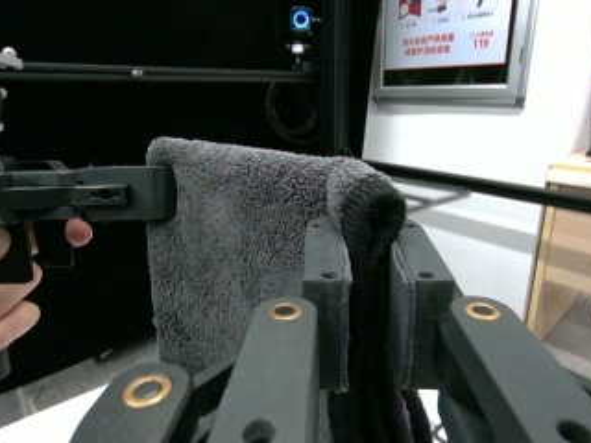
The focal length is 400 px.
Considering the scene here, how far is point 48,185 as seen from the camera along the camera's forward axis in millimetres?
178

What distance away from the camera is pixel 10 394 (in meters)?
1.365

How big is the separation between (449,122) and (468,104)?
94 mm

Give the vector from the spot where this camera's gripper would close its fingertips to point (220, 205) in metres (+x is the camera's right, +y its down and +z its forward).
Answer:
(-0.048, -0.013, 0.056)

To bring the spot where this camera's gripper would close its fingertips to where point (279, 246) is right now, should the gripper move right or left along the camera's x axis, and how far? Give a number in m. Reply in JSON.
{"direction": "left", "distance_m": 0.022}

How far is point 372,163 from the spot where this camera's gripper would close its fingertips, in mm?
1447

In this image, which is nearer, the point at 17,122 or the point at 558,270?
the point at 17,122

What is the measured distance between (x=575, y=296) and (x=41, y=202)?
2.114m

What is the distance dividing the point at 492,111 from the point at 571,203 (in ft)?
1.681

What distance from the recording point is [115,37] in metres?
1.110

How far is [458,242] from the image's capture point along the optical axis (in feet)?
5.119

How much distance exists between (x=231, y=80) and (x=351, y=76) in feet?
1.615

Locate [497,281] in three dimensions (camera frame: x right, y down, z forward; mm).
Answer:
(769, 228, 1468)

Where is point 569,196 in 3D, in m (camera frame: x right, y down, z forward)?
(0.689, -0.063, 0.953)

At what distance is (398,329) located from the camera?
0.081 meters

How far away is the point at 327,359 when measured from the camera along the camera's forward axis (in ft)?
0.255

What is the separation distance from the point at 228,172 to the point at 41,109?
45.20 inches

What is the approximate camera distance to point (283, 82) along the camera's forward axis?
1429 millimetres

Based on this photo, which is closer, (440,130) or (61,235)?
(61,235)

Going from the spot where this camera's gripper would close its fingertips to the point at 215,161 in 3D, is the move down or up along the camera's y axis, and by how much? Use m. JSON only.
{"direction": "up", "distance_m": 0.032}

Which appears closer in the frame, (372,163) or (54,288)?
(54,288)

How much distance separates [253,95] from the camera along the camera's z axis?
147.4cm

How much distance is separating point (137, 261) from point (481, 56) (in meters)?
1.352

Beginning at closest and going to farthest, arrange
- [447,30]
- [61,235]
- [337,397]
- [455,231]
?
[337,397] < [61,235] < [447,30] < [455,231]

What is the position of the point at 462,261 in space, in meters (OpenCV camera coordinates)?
(0.672, 0.159, 1.563)

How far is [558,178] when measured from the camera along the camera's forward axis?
1.222 meters

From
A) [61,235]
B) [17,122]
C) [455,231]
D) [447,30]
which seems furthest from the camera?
[455,231]
